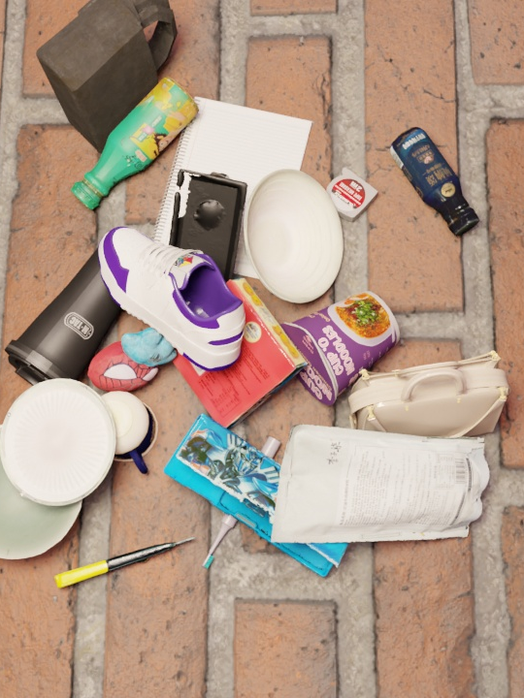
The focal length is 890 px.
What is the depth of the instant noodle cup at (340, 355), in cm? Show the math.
Opposite edges: (300, 372), (399, 333)
True span ≈ 13.7 cm
Span in the image = √((399 - 300)² + (372 - 333)²) = 106 px
Distance from the camera = focal length · true span / span in the image = 890 · 13.7 / 106 = 115.0 cm
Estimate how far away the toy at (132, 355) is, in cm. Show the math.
Opposite edges: (93, 384), (164, 337)
True span ≈ 11.1 cm
Span in the image = √((164 - 93)² + (384 - 337)²) = 85 px
Distance from the camera = focal length · true span / span in the image = 890 · 11.1 / 85 = 116.2 cm
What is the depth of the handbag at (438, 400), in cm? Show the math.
Opposite edges: (351, 413), (509, 389)
True span ≈ 19.3 cm
Span in the image = √((509 - 351)² + (413 - 389)²) = 160 px
Distance from the camera = focal length · true span / span in the image = 890 · 19.3 / 160 = 107.4 cm
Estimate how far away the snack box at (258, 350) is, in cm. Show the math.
Opposite edges: (226, 281), (296, 374)
True span ≈ 15.0 cm
Span in the image = √((296 - 226)² + (374 - 281)²) = 116 px
Distance from the camera = focal length · true span / span in the image = 890 · 15.0 / 116 = 115.1 cm
